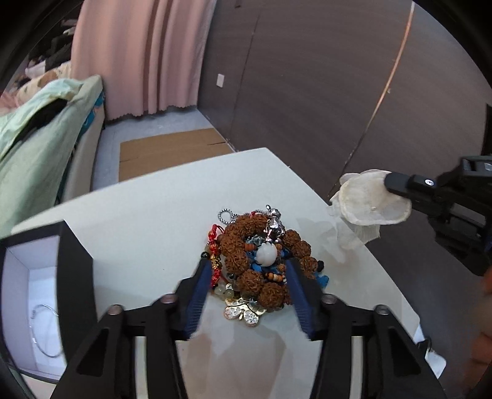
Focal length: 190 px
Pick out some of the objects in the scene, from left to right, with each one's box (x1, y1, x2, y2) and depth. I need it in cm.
1. flat brown cardboard: [119, 128, 232, 181]; 90.6 cm
2. gold butterfly charm: [224, 297, 266, 327]; 13.7 cm
3. silver figurine charm: [264, 205, 285, 243]; 16.2 cm

